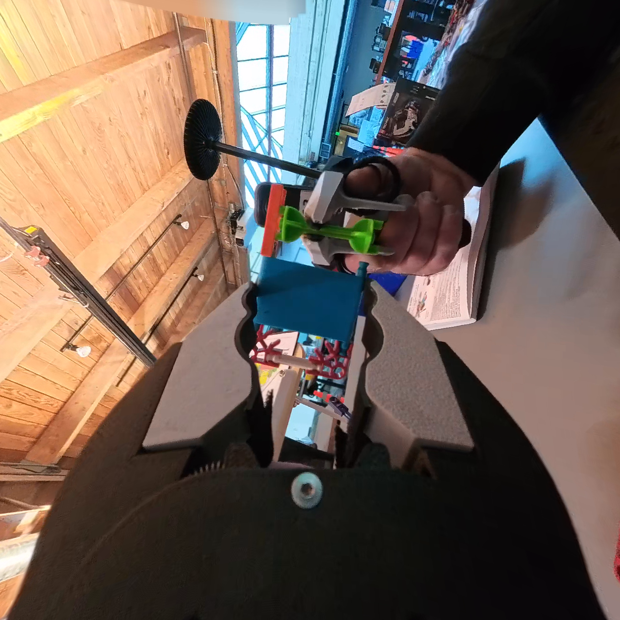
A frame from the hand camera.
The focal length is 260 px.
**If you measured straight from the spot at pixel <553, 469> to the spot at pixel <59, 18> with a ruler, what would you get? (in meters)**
About 3.56 metres

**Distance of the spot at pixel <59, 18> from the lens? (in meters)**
About 1.96 metres

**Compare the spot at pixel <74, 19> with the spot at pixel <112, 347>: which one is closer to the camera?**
The spot at pixel <74, 19>

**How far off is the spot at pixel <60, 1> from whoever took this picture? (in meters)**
About 1.93 metres

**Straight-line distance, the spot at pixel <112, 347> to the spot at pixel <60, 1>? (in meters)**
About 3.25 metres

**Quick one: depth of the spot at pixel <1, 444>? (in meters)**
About 2.43 metres

